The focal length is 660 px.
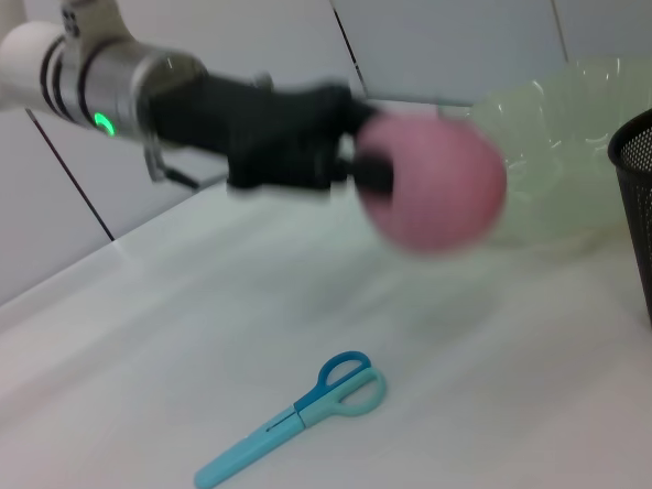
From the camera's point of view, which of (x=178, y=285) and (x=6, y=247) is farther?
(x=6, y=247)

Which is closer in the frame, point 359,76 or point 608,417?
point 608,417

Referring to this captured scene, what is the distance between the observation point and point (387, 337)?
0.43 metres

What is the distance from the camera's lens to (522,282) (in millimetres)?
427

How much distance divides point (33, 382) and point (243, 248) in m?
0.22

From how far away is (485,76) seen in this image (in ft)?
2.29

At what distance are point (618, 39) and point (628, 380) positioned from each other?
0.32 metres

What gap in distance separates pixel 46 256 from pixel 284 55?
0.39m

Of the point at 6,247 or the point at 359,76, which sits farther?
the point at 359,76

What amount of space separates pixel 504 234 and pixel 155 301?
1.092ft

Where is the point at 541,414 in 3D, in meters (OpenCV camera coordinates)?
(0.106, 0.084, 0.328)

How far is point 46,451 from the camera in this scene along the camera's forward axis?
0.48 metres

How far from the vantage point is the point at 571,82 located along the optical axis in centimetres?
54.5

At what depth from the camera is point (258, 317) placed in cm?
52.5

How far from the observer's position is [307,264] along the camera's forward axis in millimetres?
570

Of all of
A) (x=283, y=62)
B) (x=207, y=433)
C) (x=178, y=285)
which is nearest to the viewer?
(x=207, y=433)

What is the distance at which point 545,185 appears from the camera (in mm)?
513

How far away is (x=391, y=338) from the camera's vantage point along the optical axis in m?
0.43

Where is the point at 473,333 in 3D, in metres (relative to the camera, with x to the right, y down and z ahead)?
(0.089, 0.054, 0.403)

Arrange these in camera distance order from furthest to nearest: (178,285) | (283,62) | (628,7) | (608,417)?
(283,62), (178,285), (628,7), (608,417)

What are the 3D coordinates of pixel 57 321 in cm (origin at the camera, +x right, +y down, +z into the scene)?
(-27.0, 7.7, 68.3)

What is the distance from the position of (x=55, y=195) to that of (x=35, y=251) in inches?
2.77

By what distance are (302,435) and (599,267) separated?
0.679 ft
